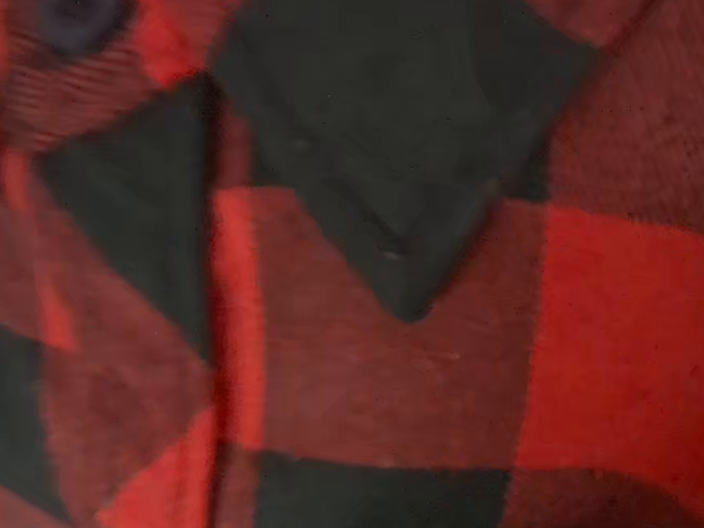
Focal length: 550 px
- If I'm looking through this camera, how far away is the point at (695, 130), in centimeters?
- 5.8cm
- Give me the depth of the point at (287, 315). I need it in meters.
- 0.085m
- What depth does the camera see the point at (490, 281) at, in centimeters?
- 7.1cm
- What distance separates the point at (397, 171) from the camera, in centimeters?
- 7.3cm
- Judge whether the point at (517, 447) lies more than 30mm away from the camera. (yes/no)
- yes
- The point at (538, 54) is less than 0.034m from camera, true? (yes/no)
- no
